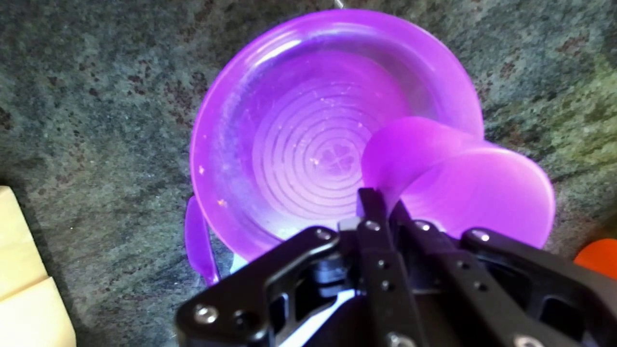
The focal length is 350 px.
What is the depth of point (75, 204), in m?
0.288
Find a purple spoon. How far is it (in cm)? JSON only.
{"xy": [198, 239], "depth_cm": 31.2}
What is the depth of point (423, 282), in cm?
10.8
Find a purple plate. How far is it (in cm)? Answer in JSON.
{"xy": [299, 111], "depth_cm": 22.5}
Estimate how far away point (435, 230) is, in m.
0.126
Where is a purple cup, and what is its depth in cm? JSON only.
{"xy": [477, 192], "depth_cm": 18.5}
